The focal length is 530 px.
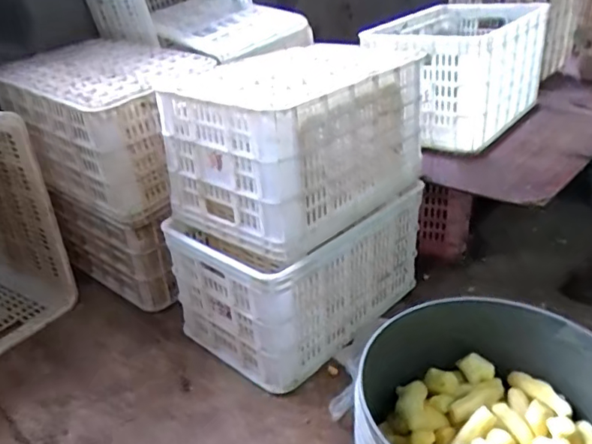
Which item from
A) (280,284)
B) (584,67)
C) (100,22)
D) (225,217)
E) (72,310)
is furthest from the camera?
(584,67)

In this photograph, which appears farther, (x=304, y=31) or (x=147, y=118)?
(x=304, y=31)

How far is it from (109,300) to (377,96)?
0.860 metres

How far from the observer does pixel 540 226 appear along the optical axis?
165.2 cm

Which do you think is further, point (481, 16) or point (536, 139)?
point (481, 16)

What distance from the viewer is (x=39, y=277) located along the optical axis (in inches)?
55.04

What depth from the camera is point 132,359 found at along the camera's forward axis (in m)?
1.211

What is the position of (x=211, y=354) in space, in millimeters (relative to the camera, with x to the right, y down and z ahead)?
(-190, 297, 1177)

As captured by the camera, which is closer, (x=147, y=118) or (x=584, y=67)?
(x=147, y=118)

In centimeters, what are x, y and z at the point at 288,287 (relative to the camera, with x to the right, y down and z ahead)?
(-1.3, 11.8, 94.8)

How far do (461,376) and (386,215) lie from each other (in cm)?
46.2

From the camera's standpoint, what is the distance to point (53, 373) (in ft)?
3.852

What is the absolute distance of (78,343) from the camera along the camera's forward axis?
1.265 metres

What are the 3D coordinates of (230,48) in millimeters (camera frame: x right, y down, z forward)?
(-162, -430, 1303)

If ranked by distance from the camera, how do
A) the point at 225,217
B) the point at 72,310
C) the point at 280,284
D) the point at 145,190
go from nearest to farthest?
the point at 280,284
the point at 225,217
the point at 145,190
the point at 72,310

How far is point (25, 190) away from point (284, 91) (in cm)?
74.0

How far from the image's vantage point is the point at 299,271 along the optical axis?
0.952 metres

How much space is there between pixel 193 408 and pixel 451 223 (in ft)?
2.631

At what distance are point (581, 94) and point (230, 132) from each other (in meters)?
1.349

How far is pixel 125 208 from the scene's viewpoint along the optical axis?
1230 mm

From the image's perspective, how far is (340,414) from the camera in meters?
0.975

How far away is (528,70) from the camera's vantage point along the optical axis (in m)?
1.530

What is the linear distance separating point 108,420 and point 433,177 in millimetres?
908
